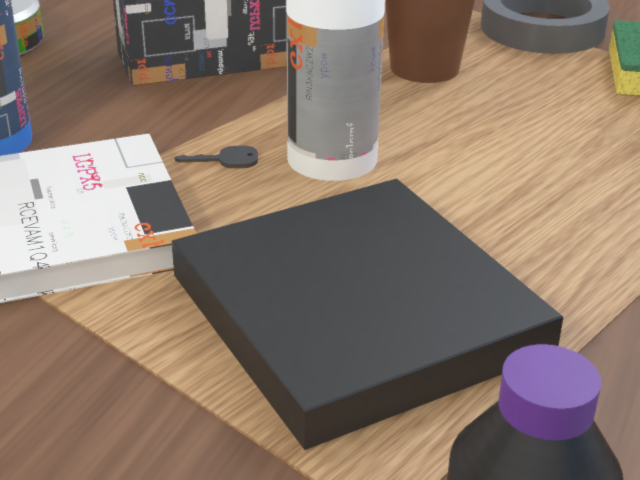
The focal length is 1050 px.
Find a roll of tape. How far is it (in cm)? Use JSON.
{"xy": [546, 30], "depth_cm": 84.3}
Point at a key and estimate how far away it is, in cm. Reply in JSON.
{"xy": [227, 157], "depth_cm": 69.7}
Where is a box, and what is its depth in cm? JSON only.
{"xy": [358, 307], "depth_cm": 52.6}
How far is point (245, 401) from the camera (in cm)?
50.4
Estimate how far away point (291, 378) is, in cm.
48.0
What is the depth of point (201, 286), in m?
0.548
